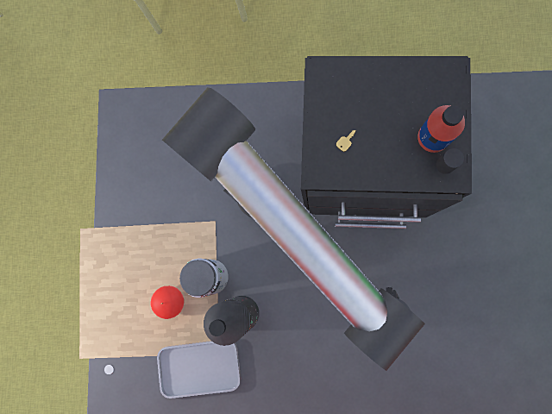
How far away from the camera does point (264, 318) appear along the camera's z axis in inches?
48.06

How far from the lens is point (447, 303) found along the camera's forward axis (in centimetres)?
118.8

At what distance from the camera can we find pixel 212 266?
110.8 centimetres

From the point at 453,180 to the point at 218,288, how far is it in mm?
582

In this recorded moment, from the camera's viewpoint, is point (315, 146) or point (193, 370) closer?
point (315, 146)

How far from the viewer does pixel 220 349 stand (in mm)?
1216

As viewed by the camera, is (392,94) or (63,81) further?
(63,81)

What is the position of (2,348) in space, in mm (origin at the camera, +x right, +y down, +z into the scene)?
(-1139, 590, 2026)

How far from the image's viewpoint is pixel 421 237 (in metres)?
1.21

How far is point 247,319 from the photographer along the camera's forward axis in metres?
1.03

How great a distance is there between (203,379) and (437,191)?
734 mm

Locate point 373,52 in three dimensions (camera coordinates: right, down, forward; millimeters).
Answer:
(409, -652, 2052)

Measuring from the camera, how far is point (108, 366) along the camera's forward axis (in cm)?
123.7

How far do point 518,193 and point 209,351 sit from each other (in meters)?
0.86

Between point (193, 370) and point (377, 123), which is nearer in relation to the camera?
point (377, 123)

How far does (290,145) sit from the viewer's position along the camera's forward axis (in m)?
1.27

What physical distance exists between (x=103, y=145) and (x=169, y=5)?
3.646 ft
